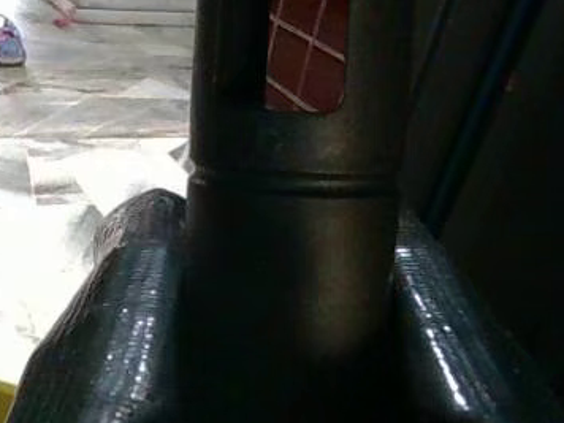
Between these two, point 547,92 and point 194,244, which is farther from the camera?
point 547,92

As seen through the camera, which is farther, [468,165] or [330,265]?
[468,165]

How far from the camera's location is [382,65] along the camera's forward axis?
64 millimetres

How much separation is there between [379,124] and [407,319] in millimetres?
20

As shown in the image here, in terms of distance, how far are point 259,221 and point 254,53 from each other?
0.058 ft

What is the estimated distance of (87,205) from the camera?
1.450 m

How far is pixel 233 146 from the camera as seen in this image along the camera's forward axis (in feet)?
0.205

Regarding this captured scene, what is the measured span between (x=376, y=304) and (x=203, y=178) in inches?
0.84

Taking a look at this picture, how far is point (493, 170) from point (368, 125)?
0.484m

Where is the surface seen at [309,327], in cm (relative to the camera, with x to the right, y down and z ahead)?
(0.3, 1.1, 6.3)

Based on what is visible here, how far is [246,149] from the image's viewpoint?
0.062 m

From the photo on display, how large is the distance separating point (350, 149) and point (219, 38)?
1.7 centimetres

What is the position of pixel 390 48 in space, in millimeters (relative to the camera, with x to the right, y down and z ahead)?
(11, -16, 64)

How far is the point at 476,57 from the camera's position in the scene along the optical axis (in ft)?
1.533

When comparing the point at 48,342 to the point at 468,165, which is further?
the point at 468,165

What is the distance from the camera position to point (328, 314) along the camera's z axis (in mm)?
63

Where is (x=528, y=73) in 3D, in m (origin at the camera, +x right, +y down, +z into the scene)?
(0.175, -0.099, 0.479)

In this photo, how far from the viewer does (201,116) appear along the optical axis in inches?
2.58

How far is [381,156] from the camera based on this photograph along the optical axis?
0.064 m

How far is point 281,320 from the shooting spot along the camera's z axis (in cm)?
6.3
